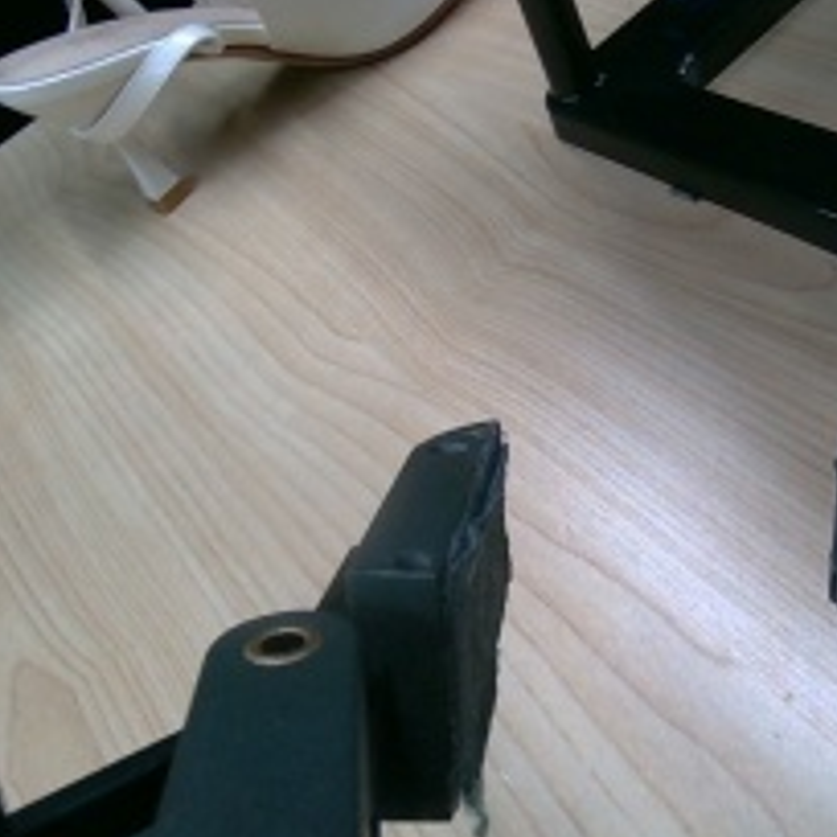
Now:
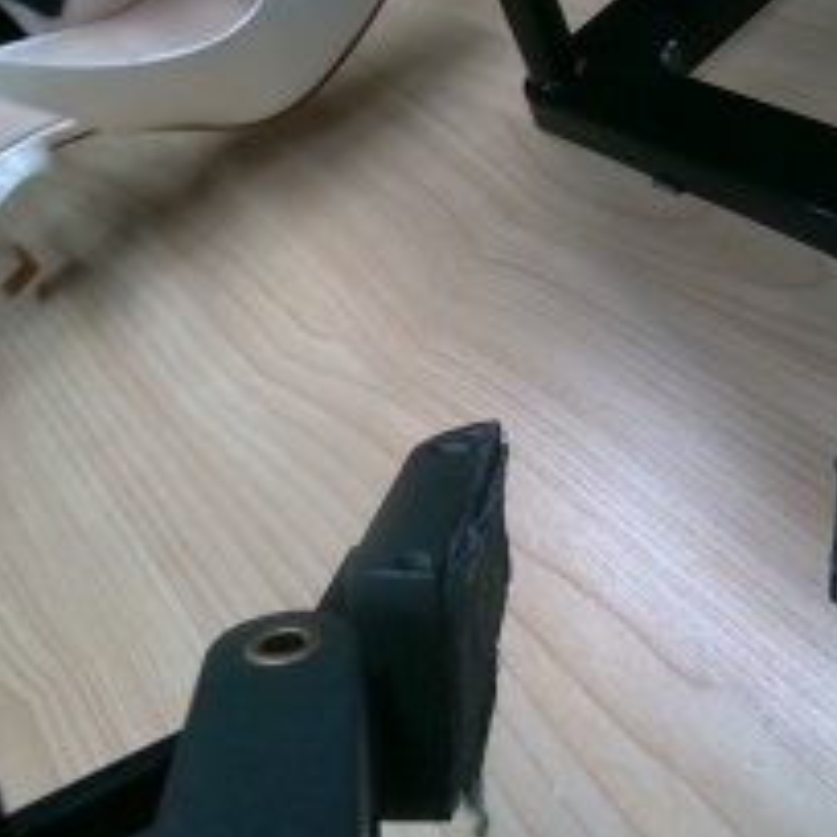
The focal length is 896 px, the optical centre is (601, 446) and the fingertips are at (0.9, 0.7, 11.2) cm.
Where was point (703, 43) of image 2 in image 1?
[718, 57]
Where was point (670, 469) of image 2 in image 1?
[691, 461]
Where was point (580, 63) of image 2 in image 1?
[600, 77]
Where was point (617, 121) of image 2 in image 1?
[636, 132]
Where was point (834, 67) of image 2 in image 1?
out of view
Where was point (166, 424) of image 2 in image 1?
[200, 423]
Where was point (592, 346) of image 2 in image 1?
[615, 346]
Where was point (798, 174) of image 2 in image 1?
[811, 181]
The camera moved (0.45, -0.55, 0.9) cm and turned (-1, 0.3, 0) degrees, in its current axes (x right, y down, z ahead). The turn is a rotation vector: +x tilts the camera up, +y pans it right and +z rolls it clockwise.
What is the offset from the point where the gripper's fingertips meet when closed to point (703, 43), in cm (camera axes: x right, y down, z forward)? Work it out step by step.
Same point in image 1: (718, 57)
Lens distortion: small
Without the rotation = (718, 57) rotated by (1, -0.3, 0) degrees = (714, 39)
Parallax in x = 714 - 703 = 11 px
Pixels from centre = 714 - 601 = 113 px
Depth = (focal length * move right - pixels from centre * move ahead) / parallax = (896 * 0.45 - 113 * 0.9) / 11 = (403.2 - 101.7) / 11 = 301.5 / 11 = 27.4 cm
Right of the camera = (x - centre x) * depth / focal length = (703 - 601) * 27.4 / 896 = 3.1 cm
Down from the camera = (y - centre y) * depth / focal length = (43 - 446) * 27.4 / 896 = -12.3 cm
Offset = (right, down, depth) - fingertips = (3.1, -12.3, 27.4) - (0.9, 0.7, 11.2) = (2.2, -13.0, 16.2) cm
Between the fingers? no
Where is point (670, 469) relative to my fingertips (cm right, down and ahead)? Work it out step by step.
Same point in image 1: (691, 461)
Lens distortion: small
Without the rotation = (691, 461) rotated by (1, -0.3, 0) degrees = (686, 445)
Parallax in y = 445 - 469 = -24 px
Pixels from centre = 445 - 446 = -1 px
Depth = (focal length * move down - pixels from centre * move ahead) / parallax = (896 * (-0.55) - (-1) * 0.9) / (-24) = (-492.8 - (-0.9)) / (-24) = -491.9 / (-24) = 20.5 cm
Right of the camera = (x - centre x) * depth / focal length = (670 - 601) * 20.5 / 896 = 1.6 cm
Down from the camera = (y - centre y) * depth / focal length = (469 - 446) * 20.5 / 896 = 0.5 cm
Offset = (right, down, depth) - fingertips = (1.6, 0.5, 20.5) - (0.9, 0.7, 11.2) = (0.7, -0.2, 9.3) cm
Between the fingers? no
